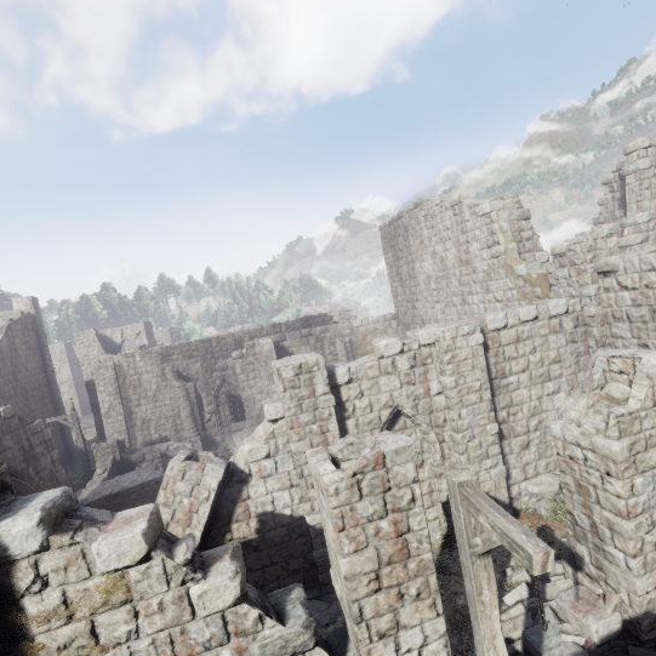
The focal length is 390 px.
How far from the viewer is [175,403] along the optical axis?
22739 millimetres

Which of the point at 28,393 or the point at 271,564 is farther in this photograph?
the point at 28,393

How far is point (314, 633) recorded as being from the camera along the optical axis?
209 inches

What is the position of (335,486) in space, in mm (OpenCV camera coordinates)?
(96, 2095, 5042)

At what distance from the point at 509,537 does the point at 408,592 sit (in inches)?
102

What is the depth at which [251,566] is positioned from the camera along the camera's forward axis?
1004 centimetres

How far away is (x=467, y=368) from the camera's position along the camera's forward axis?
11058 mm

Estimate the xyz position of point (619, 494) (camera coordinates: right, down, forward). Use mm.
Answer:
(4697, 2693, 6202)

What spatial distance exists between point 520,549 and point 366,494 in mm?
2173

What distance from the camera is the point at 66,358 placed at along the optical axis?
54.1 m

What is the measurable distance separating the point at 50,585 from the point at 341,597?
3.91m

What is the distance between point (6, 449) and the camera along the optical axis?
1300cm

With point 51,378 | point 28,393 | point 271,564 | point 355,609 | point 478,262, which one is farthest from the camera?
point 51,378

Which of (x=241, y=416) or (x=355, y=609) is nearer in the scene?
(x=355, y=609)

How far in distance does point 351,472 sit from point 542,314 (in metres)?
9.69

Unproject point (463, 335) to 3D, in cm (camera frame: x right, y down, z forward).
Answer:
(386, 23, 1102)

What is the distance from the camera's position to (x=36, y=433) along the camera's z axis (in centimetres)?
1500

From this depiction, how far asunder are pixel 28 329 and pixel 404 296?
27483 millimetres

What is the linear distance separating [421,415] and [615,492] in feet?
17.2

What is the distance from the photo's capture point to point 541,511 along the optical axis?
37.1 feet

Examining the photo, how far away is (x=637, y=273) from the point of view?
1093cm

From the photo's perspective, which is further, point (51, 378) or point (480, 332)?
point (51, 378)

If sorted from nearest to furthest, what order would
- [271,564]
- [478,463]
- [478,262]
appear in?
1. [271,564]
2. [478,463]
3. [478,262]
